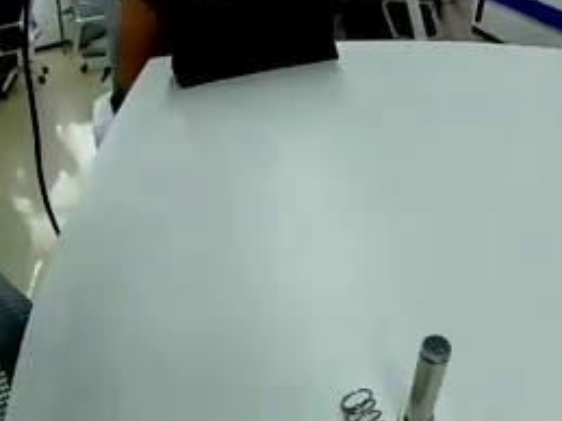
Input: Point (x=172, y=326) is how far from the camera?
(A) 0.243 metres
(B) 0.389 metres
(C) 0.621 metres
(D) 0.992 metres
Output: A
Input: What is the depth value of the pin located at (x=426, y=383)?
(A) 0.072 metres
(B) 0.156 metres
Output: B
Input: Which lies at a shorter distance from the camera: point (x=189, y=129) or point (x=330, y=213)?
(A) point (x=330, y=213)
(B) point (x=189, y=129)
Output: A
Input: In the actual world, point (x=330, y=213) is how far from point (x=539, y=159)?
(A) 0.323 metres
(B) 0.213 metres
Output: B
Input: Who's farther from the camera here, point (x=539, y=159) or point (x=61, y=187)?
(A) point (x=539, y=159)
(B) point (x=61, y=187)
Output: B
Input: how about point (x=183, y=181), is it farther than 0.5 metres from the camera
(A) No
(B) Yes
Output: A
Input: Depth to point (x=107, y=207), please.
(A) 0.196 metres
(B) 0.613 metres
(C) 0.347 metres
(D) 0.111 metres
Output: C
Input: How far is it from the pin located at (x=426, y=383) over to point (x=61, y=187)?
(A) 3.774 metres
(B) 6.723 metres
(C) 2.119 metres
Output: C
